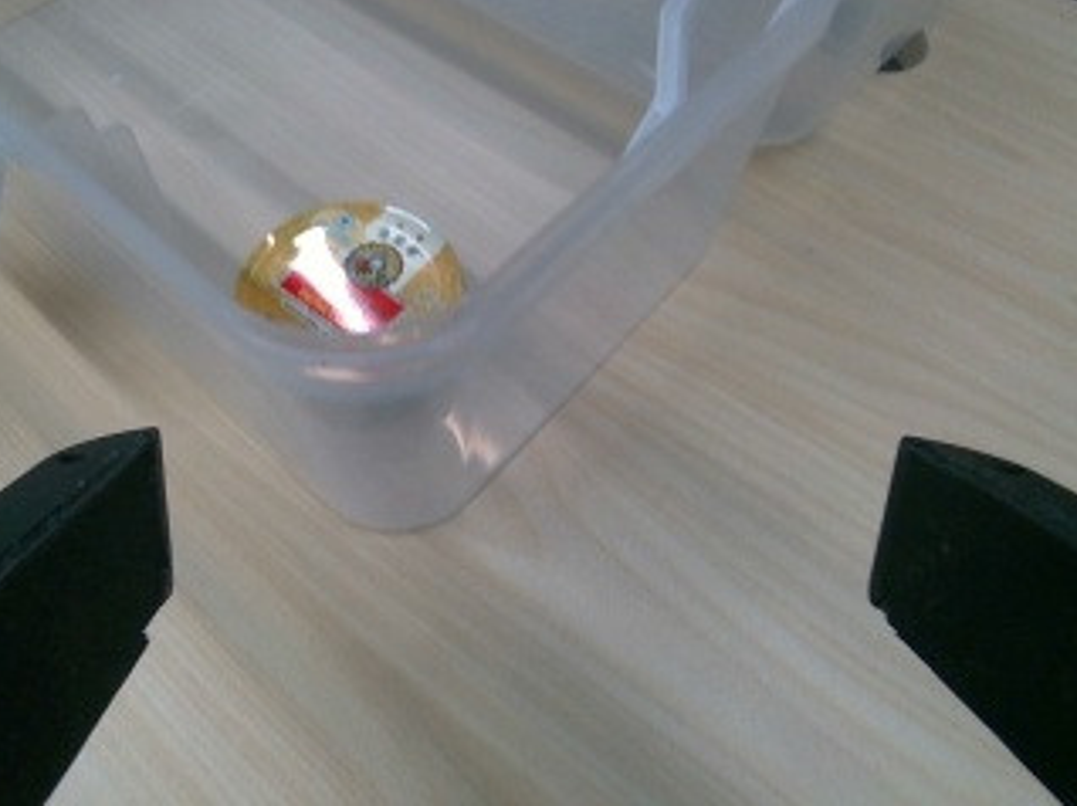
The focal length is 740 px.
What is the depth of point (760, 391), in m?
0.234
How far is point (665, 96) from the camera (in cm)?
15.5
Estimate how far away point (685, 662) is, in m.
0.195
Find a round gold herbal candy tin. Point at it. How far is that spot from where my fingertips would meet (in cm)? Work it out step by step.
Where the fingertips would meet: at (503, 455), depth ~ 11.2 cm
Round gold herbal candy tin: at (353, 269), depth ~ 22.5 cm
Ahead = object depth - fingertip depth = 22.5 - 11.2 = 11.3 cm
Right of the fingertips ~ -3.7 cm
Down from the fingertips ~ -4.9 cm
Distance = sqrt(ahead**2 + right**2 + down**2) = sqrt(11.3**2 + (-3.7)**2 + (-4.9)**2) = 12.9 cm
